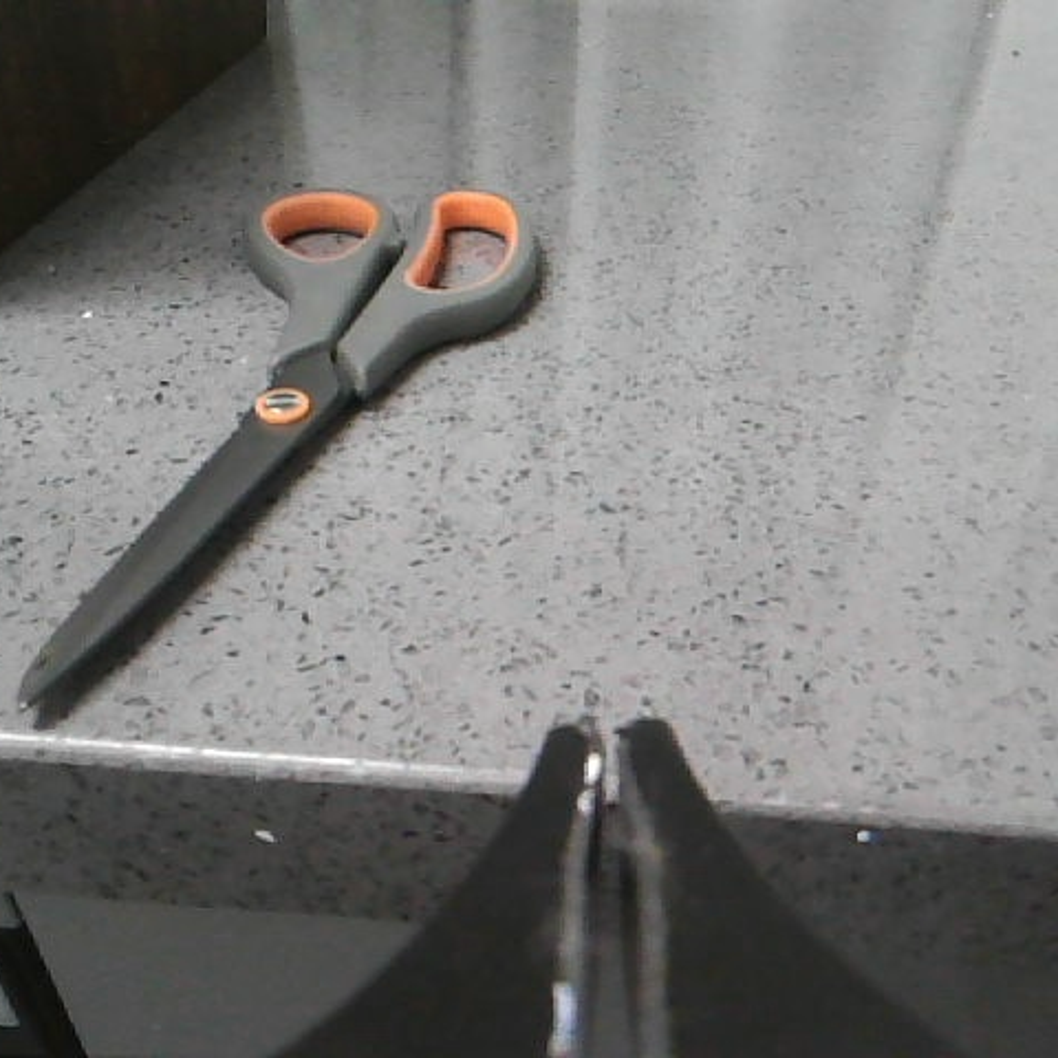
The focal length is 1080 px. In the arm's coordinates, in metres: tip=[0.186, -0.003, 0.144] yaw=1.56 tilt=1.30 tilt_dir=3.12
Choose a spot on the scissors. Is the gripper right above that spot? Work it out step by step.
Scissors: pixel (329, 353)
Where the gripper would land: (603, 991)
Offset right in the image ≈ -0.061 m
Offset up in the image ≈ 0.141 m
Image right, in the arm's axes = (cos(yaw), sin(yaw)) = (cos(1.56), sin(1.56)) = (0.011, 1.000)
Image up, in the arm's axes = (-sin(yaw), cos(yaw)) = (-1.000, 0.011)
Move = offset right × image right + offset up × image up = -0.061 × (0.011, 1.000) + 0.141 × (-1.000, 0.011) = (-0.142, -0.059) m
New position = tip + move = (0.186, -0.003) + (-0.142, -0.059) = (0.044, -0.062) m
Length of the move = √((-0.142)² + (-0.059)²) = 0.154 m
Lined up (within 0.02 m)? 0.154 ≥ 0.02, so no
